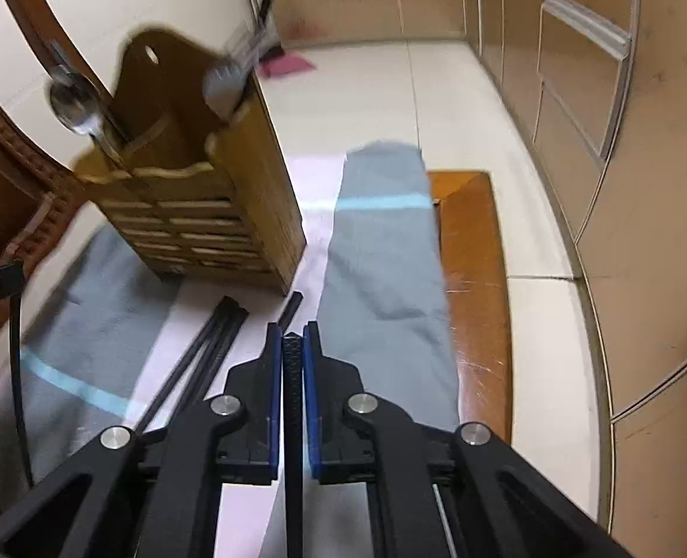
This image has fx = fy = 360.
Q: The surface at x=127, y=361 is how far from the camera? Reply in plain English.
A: I'd estimate 0.255 meters.
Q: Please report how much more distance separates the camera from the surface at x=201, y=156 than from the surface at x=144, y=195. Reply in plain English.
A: Looks like 0.032 meters.
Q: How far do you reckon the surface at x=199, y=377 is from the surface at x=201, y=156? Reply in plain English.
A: That's roughly 0.159 meters.
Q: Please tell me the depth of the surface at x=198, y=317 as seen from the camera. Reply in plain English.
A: Estimated at 0.274 meters.
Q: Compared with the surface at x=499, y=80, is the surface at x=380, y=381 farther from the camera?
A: No
